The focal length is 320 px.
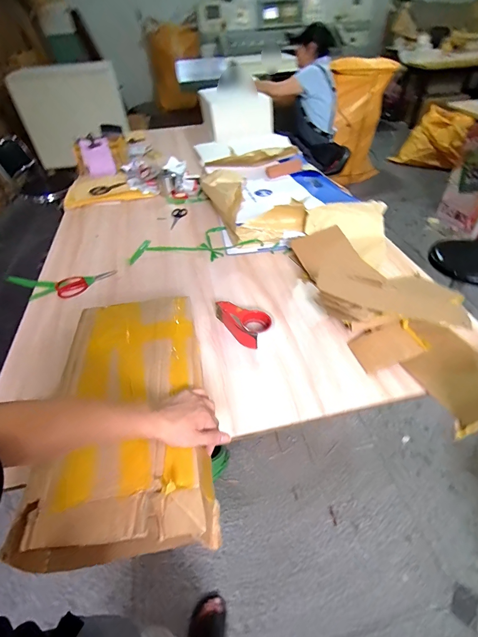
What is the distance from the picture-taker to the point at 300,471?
1.312 metres

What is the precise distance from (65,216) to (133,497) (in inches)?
46.72

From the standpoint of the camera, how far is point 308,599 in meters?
1.054

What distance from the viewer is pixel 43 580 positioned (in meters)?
1.128

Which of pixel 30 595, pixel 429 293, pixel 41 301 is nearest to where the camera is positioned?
pixel 429 293

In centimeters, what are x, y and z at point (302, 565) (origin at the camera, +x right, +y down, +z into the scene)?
(22.0, 86.3, 111.2)

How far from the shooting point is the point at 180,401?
0.551 m

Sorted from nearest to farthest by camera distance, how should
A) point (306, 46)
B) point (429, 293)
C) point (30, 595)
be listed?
point (429, 293), point (30, 595), point (306, 46)

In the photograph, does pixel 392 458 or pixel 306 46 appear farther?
pixel 306 46

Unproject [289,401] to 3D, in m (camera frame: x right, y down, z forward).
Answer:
(0.111, 0.181, 0.699)

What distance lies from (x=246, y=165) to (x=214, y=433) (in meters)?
1.231

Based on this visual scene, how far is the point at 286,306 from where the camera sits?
90.1cm

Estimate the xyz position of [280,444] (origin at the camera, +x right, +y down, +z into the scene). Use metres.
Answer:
(0.180, 0.552, 1.402)

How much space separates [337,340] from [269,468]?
807 millimetres

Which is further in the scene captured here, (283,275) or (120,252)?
(120,252)

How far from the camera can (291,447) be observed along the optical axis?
1.387m

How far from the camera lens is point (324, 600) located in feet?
3.448

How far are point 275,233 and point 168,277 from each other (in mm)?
391

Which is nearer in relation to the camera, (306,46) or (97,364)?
(97,364)

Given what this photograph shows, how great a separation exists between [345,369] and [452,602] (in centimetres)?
94.3

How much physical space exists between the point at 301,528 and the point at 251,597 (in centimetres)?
26.9

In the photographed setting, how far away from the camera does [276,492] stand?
1.274 m

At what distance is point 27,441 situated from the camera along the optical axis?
0.373 m
